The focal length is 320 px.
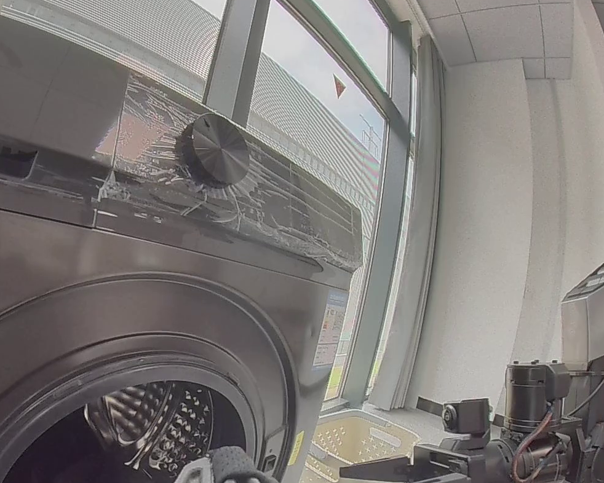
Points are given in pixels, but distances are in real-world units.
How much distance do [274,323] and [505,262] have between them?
2402 mm

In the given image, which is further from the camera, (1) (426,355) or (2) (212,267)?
(1) (426,355)

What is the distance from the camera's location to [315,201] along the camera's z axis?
0.37 metres

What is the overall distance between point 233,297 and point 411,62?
9.418ft

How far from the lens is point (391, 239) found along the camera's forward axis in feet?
7.39

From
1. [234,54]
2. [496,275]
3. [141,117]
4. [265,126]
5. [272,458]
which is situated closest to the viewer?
[141,117]

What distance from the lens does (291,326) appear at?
35.6 centimetres

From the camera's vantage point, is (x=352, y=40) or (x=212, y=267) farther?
(x=352, y=40)

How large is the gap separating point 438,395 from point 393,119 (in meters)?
1.99

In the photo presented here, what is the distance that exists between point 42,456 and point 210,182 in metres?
0.48

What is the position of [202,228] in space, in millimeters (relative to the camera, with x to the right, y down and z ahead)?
(-76, -11, 240)

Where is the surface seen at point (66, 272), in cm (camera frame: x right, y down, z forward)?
(-13.9, 1.5, 15.7)

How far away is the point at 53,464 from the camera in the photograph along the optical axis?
0.29 m

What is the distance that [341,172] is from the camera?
1.82 metres

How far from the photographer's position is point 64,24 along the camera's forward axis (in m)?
0.67

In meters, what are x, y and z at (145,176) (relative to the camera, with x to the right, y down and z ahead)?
(-0.099, -0.045, 0.192)

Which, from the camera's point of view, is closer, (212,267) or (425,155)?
(212,267)

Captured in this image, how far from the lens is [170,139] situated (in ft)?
0.70

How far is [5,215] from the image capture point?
0.13 metres

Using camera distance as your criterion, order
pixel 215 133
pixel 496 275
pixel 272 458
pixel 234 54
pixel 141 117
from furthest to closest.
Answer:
pixel 496 275, pixel 234 54, pixel 272 458, pixel 215 133, pixel 141 117

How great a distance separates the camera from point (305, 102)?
152.6cm

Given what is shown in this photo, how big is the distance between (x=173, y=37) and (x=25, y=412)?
3.938 feet

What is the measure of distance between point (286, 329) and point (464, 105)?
2.92 m
